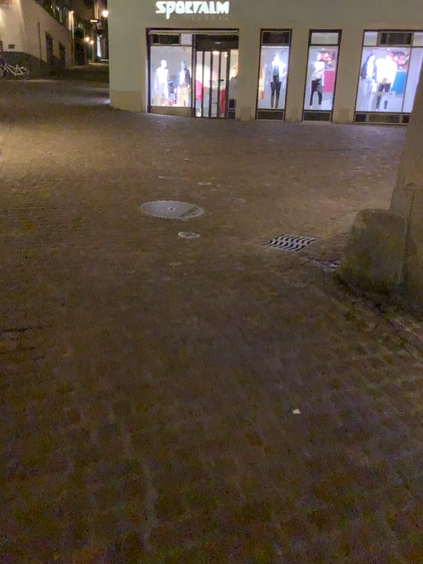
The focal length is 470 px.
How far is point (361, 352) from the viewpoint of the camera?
8.45ft

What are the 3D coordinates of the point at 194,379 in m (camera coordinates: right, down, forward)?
(-0.08, 0.49, 2.22)

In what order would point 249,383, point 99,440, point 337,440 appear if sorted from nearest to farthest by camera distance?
1. point 99,440
2. point 337,440
3. point 249,383

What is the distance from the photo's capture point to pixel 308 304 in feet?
10.0

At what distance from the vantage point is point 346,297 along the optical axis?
3.18m

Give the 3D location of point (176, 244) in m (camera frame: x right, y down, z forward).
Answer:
(-0.29, -0.27, 3.97)

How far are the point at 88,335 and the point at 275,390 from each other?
104 cm

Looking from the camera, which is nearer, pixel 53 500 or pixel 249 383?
pixel 53 500

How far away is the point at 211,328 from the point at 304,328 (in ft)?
1.82

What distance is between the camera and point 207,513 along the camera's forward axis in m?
1.53

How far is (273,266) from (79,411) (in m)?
2.08

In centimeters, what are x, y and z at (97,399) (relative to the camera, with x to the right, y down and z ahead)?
(-49, 53, 202)

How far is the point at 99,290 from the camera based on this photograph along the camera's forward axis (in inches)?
119

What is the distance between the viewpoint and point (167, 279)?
3262 mm

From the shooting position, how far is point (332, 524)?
154 centimetres

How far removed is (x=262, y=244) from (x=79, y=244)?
61.9 inches

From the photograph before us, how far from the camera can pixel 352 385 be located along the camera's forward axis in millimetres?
2279

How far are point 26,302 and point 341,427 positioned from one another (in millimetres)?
1933

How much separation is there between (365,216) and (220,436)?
215cm

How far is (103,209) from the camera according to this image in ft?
15.7

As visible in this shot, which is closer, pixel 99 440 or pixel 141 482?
pixel 141 482

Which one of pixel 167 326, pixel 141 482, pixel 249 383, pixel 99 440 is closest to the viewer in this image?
pixel 141 482

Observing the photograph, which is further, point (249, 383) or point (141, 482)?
point (249, 383)
